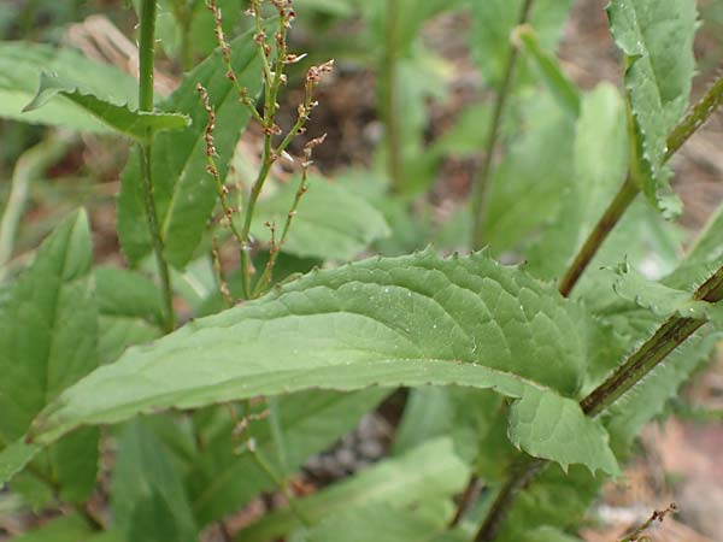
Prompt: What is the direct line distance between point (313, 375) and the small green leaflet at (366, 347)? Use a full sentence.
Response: From point (313, 375) to the small green leaflet at (366, 347) it is 1.2 centimeters.

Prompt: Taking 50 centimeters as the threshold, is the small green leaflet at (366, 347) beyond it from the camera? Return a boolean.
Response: false

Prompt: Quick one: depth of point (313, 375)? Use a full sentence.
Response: The camera sees point (313, 375) at a depth of 19.2 centimeters.

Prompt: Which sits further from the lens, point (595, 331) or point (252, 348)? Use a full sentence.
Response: Ranking point (252, 348) and point (595, 331) by depth, the farther comes out as point (595, 331).

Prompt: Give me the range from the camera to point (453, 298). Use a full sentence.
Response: The z-distance from the camera to point (453, 298) is 21.2 centimeters.

